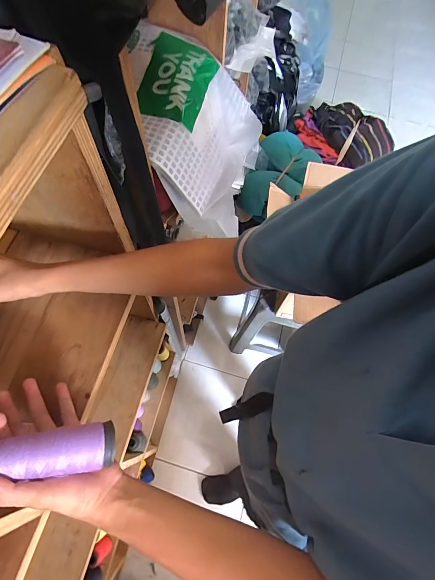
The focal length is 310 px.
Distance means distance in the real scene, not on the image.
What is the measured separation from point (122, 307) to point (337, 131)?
163.0 cm

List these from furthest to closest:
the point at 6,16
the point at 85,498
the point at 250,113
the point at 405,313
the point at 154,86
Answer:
the point at 250,113, the point at 154,86, the point at 85,498, the point at 6,16, the point at 405,313

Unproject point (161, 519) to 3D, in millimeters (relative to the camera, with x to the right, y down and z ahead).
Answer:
(-56, 226, 308)

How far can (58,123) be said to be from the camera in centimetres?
21.7

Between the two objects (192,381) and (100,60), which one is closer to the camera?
(100,60)

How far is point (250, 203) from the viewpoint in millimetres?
1305

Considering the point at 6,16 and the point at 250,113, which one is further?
the point at 250,113

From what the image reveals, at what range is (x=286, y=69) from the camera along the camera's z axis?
1334mm

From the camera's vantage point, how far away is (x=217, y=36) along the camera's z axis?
57.8 centimetres

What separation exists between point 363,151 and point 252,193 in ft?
2.62

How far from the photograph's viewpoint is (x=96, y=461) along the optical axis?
30.5cm

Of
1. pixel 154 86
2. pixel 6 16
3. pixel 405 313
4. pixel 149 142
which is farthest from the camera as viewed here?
pixel 154 86

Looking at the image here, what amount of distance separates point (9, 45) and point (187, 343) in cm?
121.7

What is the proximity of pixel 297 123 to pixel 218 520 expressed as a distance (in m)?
1.76

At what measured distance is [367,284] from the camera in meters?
0.26

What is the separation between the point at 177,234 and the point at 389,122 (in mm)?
2342

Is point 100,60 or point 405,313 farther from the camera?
point 100,60

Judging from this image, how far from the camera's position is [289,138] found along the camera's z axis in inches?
50.52

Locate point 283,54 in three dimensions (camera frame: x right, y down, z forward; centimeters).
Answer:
(27.3, -98.1, 130.3)

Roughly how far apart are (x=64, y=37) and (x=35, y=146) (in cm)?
12.7

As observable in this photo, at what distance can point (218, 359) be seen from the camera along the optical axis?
1430 millimetres

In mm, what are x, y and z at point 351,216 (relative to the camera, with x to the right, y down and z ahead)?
(100, -54, 232)

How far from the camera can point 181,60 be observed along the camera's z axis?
1.762ft
